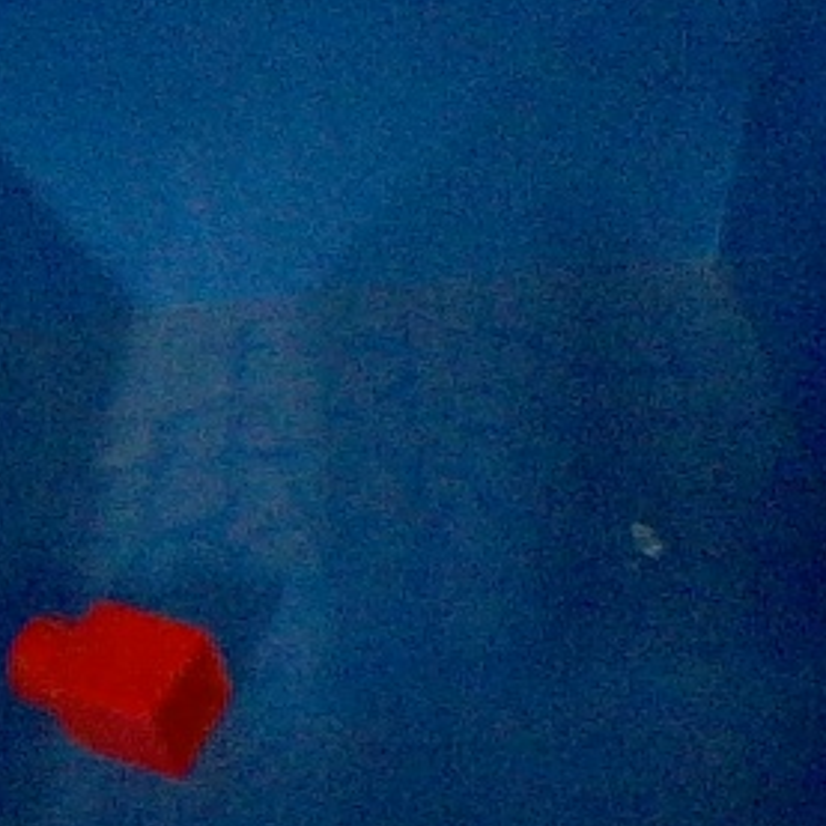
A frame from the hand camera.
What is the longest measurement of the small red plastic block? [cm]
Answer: 6.3 centimetres
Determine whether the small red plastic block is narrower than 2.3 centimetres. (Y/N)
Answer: N
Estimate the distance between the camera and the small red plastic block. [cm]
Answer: 31.9 centimetres
